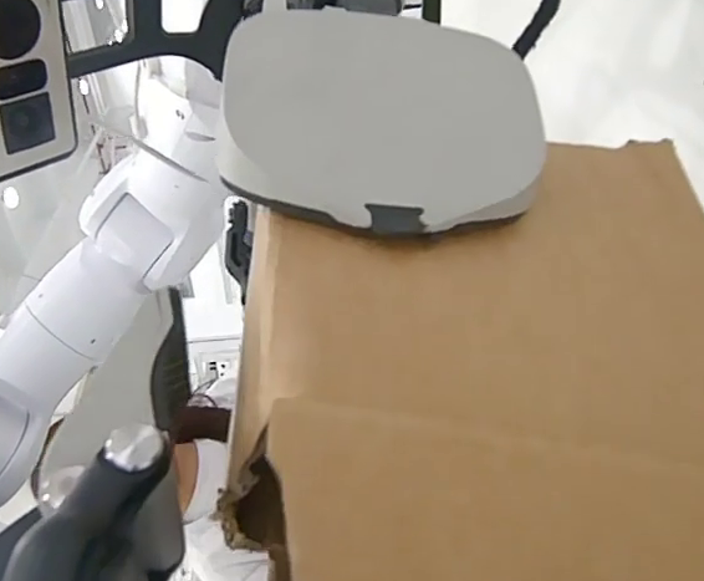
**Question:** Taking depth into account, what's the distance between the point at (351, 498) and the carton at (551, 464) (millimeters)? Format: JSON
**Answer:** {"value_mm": 25}

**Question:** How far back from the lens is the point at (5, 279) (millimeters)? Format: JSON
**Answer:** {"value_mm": 4987}

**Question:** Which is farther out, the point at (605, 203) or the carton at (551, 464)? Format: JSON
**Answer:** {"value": "point at (605, 203)"}

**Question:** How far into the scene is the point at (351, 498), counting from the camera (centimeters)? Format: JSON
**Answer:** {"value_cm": 6.8}

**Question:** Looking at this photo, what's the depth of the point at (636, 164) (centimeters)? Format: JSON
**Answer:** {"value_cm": 11.8}

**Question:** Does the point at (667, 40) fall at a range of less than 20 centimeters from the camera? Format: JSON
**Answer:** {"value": false}

